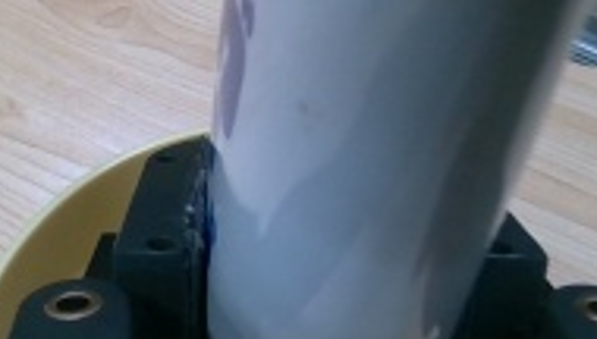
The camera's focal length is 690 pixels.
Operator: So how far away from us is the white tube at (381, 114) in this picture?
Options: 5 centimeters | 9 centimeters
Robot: 5 centimeters
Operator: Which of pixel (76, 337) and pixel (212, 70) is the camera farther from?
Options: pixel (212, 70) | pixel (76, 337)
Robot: pixel (212, 70)
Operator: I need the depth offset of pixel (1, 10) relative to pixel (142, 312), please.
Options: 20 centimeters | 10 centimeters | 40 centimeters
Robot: 20 centimeters
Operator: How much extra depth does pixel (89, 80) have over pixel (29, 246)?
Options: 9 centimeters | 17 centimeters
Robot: 17 centimeters
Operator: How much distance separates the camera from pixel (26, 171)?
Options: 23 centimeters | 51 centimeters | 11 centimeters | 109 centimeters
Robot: 23 centimeters
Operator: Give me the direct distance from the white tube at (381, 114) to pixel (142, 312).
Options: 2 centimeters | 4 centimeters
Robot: 4 centimeters
